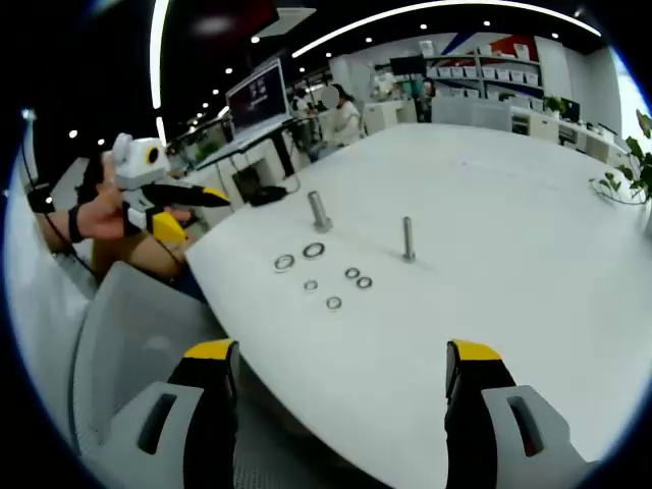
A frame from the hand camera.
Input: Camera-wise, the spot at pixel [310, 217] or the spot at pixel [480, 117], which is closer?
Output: The spot at pixel [310, 217]
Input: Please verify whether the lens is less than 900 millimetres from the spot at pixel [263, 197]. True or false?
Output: True
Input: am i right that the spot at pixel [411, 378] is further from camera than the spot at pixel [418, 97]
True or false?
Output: False
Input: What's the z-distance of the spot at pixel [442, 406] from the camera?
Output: About 123 millimetres
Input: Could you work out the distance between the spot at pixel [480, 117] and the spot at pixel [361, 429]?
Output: About 1249 millimetres
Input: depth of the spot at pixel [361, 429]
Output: About 129 millimetres
